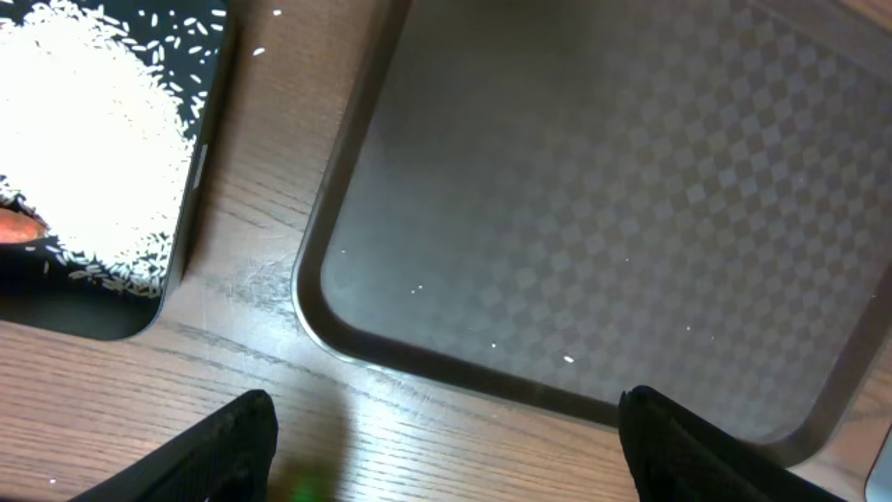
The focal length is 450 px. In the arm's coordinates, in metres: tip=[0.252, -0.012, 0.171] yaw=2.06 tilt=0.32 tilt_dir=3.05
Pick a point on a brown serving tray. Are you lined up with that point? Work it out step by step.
Brown serving tray: pixel (600, 229)
Spot straight below the gripper: (392, 252)
Gap right in the image ≈ 0.131 m
Gap up in the image ≈ 0.012 m
Image right, in the arm's axes = (cos(yaw), sin(yaw)) = (cos(2.06), sin(2.06)) = (-0.470, 0.883)
Image up, in the arm's axes = (-sin(yaw), cos(yaw)) = (-0.883, -0.470)
Move = gap right × image right + gap up × image up = 0.131 × (-0.470, 0.883) + 0.012 × (-0.883, -0.470) = (-0.072, 0.110) m
Goal = tip + move = (0.252, -0.012) + (-0.072, 0.110) = (0.180, 0.098) m
Distance to move = √((-0.072)² + 0.110²) = 0.131 m
Lined up (within 0.02 m)? 0.131 ≥ 0.02, so no
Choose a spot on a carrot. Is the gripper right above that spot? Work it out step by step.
Carrot: pixel (22, 230)
Spot straight below the gripper: (392, 252)
Gap right in the image ≈ -0.186 m
Gap up in the image ≈ 0.016 m
Image right, in the arm's axes = (cos(yaw), sin(yaw)) = (cos(2.06), sin(2.06)) = (-0.470, 0.883)
Image up, in the arm's axes = (-sin(yaw), cos(yaw)) = (-0.883, -0.470)
Move = gap right × image right + gap up × image up = -0.186 × (-0.470, 0.883) + 0.016 × (-0.883, -0.470) = (0.073, -0.172) m
Goal = tip + move = (0.252, -0.012) + (0.073, -0.172) = (0.325, -0.184) m
Distance to move = √(0.073² + (-0.172)²) = 0.187 m
Lined up (within 0.02 m)? 0.187 ≥ 0.02, so no
